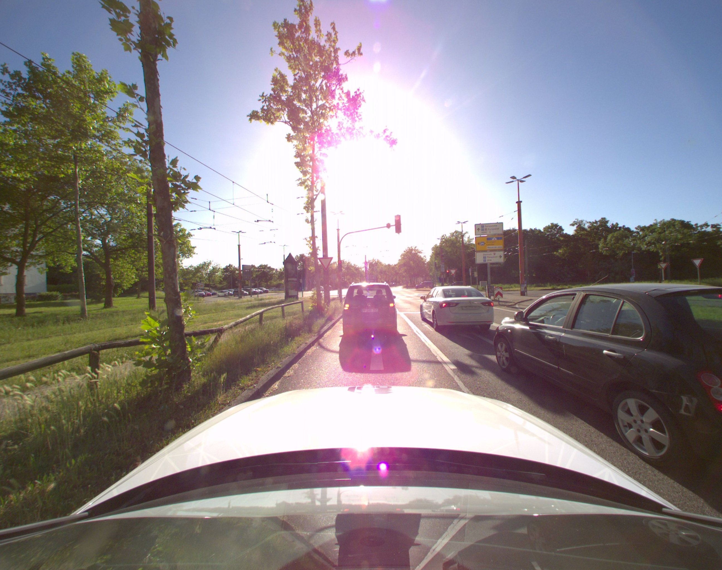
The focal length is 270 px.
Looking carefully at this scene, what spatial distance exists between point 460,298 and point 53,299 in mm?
53518

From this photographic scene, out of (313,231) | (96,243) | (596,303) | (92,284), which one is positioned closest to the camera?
(596,303)

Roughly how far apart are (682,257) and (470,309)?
70.6 metres

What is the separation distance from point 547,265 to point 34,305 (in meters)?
82.7

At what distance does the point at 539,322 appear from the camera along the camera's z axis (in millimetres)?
3932

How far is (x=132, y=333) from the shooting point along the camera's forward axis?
29.1ft

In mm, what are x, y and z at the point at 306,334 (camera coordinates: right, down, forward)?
(-1654, 1423, 7537)

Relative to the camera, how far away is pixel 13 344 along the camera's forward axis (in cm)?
777

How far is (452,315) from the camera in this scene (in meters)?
8.15

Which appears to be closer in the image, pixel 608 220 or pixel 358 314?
pixel 358 314

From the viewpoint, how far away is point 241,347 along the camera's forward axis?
5.03m

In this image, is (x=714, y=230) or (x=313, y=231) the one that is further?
(x=714, y=230)

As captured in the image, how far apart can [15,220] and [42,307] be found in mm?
10948

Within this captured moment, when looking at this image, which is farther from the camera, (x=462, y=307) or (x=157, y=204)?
(x=462, y=307)

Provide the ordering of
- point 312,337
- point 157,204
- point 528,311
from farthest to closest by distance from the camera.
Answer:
point 312,337 → point 528,311 → point 157,204

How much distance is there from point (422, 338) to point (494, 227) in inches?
706

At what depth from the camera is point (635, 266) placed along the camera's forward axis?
183 ft

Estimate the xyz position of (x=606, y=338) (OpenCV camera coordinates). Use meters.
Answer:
(2.42, 0.55, 2.71)

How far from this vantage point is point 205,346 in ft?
12.4

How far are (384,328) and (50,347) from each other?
8.81 metres

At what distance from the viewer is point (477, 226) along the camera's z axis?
875 inches

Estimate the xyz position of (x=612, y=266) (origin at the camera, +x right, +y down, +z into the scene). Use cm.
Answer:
(5238, -354, 5735)

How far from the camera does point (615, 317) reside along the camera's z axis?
10.2ft
